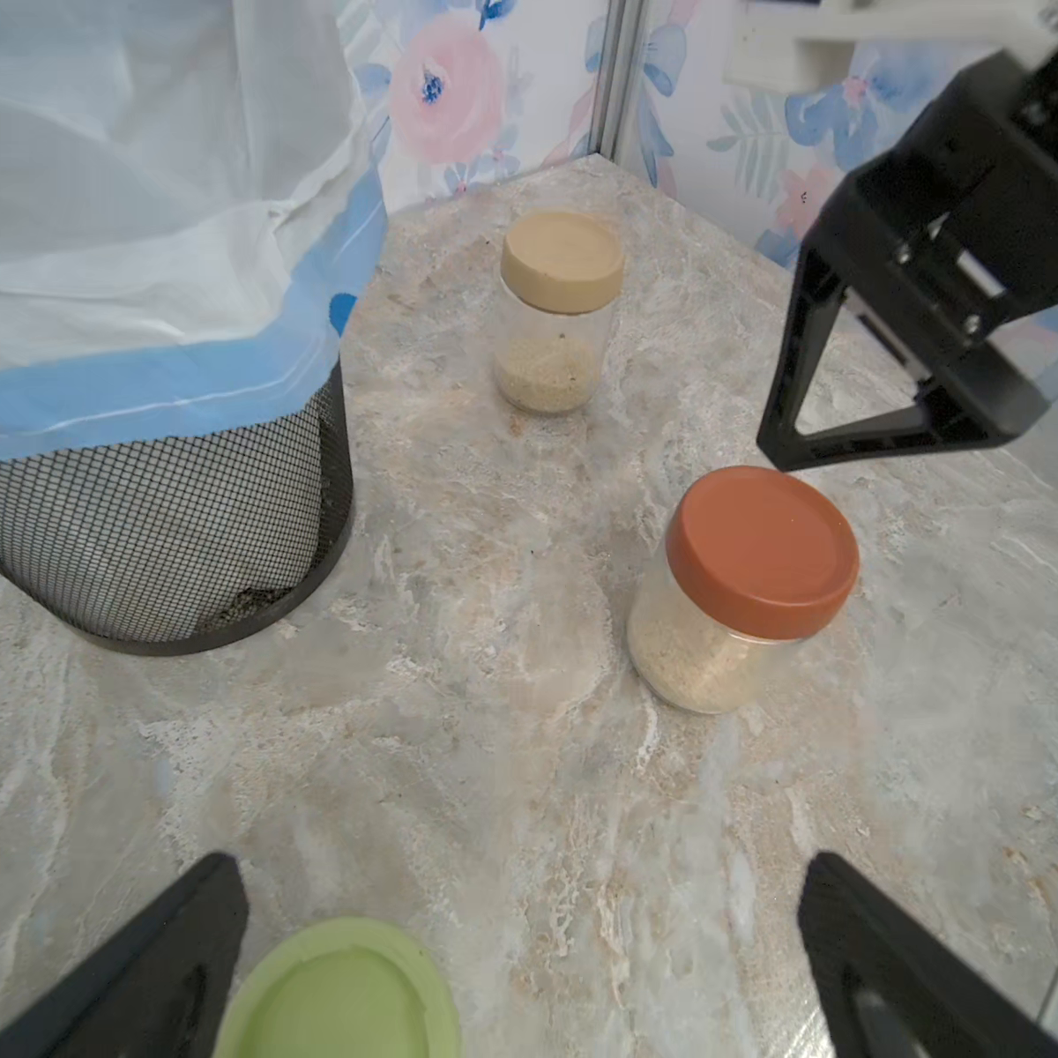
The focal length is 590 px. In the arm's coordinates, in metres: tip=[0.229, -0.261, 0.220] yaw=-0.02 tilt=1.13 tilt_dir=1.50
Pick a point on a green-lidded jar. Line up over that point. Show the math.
Green-lidded jar: at (339, 994)
Where the gripper would land: (481, 973)
Offset right in the image ≈ -0.050 m
Offset up in the image ≈ -0.010 m
Image right, in the arm's axes = (cos(yaw), sin(yaw)) = (cos(-0.02), sin(-0.02)) = (1.000, -0.020)
Image up, in the arm's axes = (-sin(yaw), cos(yaw)) = (0.020, 1.000)
Move = offset right · image right + offset up · image up = -0.050 · (1.000, -0.020) + (-0.010) · (0.020, 1.000) = (-0.050, -0.009) m
Goal = tip + move = (0.229, -0.261) + (-0.050, -0.009) = (0.179, -0.270) m
Distance to move = √((-0.050)² + (-0.009)²) = 0.051 m
Already lined up (within 0.02 m)? 0.051 ≥ 0.02, so no
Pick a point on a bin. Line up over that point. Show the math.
Bin: at (129, 550)
Where the gripper would land: (481, 973)
Offset right in the image ≈ -0.165 m
Offset up in the image ≈ 0.140 m
Image right, in the arm's axes = (cos(yaw), sin(yaw)) = (cos(-0.02), sin(-0.02)) = (1.000, -0.020)
Image up, in the arm's axes = (-sin(yaw), cos(yaw)) = (0.020, 1.000)
Move = offset right · image right + offset up · image up = -0.165 · (1.000, -0.020) + 0.140 · (0.020, 1.000) = (-0.162, 0.143) m
Goal = tip + move = (0.229, -0.261) + (-0.162, 0.143) = (0.067, -0.118) m
Distance to move = √((-0.162)² + 0.143²) = 0.216 m
Already lined up (within 0.02 m)? 0.216 ≥ 0.02, so no
